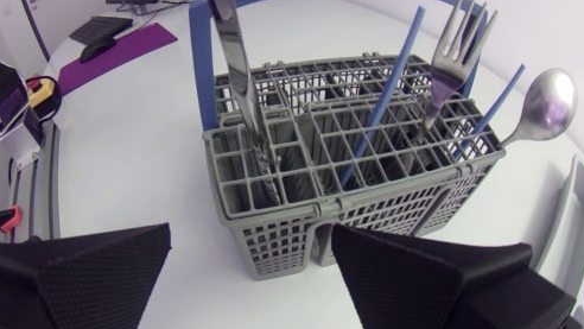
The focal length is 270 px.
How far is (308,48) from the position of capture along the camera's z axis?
0.52 meters

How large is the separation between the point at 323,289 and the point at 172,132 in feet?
0.93

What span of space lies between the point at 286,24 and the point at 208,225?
548 millimetres

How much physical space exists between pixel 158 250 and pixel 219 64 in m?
0.46

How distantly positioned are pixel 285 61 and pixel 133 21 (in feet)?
2.32

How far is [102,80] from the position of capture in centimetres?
47.8

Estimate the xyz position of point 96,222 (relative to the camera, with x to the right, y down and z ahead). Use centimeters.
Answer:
(-22.8, 7.1, 25.3)

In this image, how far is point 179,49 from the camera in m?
0.54

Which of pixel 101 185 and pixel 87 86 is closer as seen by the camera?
pixel 101 185

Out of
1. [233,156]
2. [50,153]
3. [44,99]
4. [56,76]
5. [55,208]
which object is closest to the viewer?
[233,156]

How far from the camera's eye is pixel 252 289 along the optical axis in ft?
0.72

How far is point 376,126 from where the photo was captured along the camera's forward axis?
173 millimetres

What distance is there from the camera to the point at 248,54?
502 millimetres

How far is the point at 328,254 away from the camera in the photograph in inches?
8.65

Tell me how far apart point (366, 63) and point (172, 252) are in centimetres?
26.4

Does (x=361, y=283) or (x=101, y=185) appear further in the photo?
(x=101, y=185)

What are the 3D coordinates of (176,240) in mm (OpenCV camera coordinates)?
(-115, 78, 248)

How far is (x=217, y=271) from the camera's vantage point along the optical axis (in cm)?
22.9

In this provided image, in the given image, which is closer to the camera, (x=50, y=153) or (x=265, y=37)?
(x=50, y=153)

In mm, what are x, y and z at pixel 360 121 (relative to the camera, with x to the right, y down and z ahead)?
(49, -30, 187)

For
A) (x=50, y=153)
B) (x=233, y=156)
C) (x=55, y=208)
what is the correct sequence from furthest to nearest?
1. (x=50, y=153)
2. (x=55, y=208)
3. (x=233, y=156)

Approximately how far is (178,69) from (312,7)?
0.47m

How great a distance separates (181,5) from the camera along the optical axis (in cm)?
83.0
